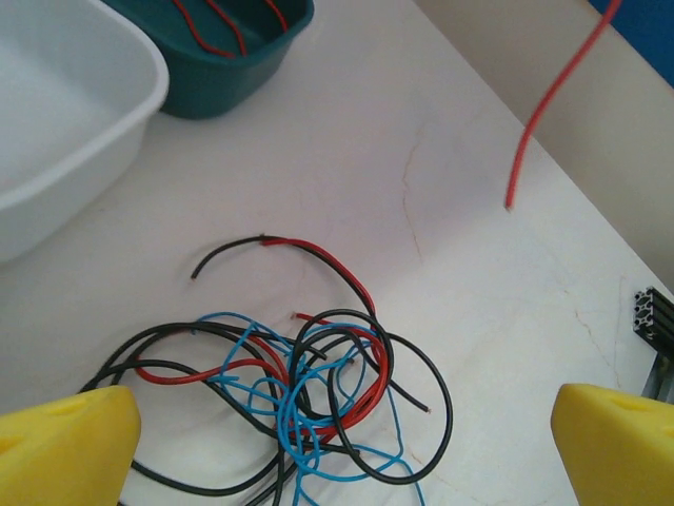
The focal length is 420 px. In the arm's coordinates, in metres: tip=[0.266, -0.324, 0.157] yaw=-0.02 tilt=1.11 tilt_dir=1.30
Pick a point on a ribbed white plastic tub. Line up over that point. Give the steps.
Ribbed white plastic tub: at (85, 78)
Going straight down, the gripper lands at: (211, 474)
Error right in the image ~ -0.119 m
Error up in the image ~ 0.211 m
Image right, in the arm's axes = (cos(yaw), sin(yaw)) = (cos(-0.02), sin(-0.02)) = (1.000, -0.020)
Image up, in the arm's axes = (-sin(yaw), cos(yaw)) = (0.020, 1.000)
Move = error right * image right + error up * image up = -0.119 * (1.000, -0.020) + 0.211 * (0.020, 1.000) = (-0.115, 0.213) m
Target = tip + move = (0.266, -0.324) + (-0.115, 0.213) = (0.151, -0.111) m
Length of the move = sqrt((-0.115)**2 + 0.213**2) = 0.242 m
Already lined up (within 0.02 m)? 0.242 >= 0.02, so no
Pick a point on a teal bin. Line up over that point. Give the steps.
Teal bin: at (209, 83)
Going straight down, the gripper lands at: (211, 474)
Error right in the image ~ -0.049 m
Error up in the image ~ 0.213 m
Image right, in the arm's axes = (cos(yaw), sin(yaw)) = (cos(-0.02), sin(-0.02)) = (1.000, -0.020)
Image up, in the arm's axes = (-sin(yaw), cos(yaw)) = (0.020, 1.000)
Move = error right * image right + error up * image up = -0.049 * (1.000, -0.020) + 0.213 * (0.020, 1.000) = (-0.045, 0.214) m
Target = tip + move = (0.266, -0.324) + (-0.045, 0.214) = (0.221, -0.110) m
Length of the move = sqrt((-0.045)**2 + 0.214**2) = 0.219 m
Already lined up (within 0.02 m)? 0.219 >= 0.02, so no
